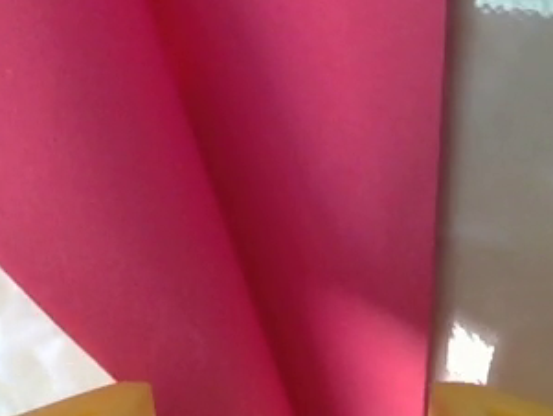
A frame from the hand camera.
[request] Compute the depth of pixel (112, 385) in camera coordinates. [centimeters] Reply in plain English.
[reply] Measured from the camera, pixel (112, 385) is 9.0 centimeters away.
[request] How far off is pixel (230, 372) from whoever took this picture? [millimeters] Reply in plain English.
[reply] Seen from the camera, pixel (230, 372) lies at a depth of 113 millimeters.
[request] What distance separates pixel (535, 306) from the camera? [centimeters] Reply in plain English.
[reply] From the lens, pixel (535, 306) is about 9.1 centimeters away.
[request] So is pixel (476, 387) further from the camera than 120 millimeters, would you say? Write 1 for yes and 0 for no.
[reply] 0
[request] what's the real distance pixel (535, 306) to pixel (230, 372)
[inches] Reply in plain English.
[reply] Measured in 3D, the distance from pixel (535, 306) to pixel (230, 372) is 1.9 inches.
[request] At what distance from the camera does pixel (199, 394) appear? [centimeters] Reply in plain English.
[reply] Pixel (199, 394) appears at a camera distance of 11.1 centimeters.
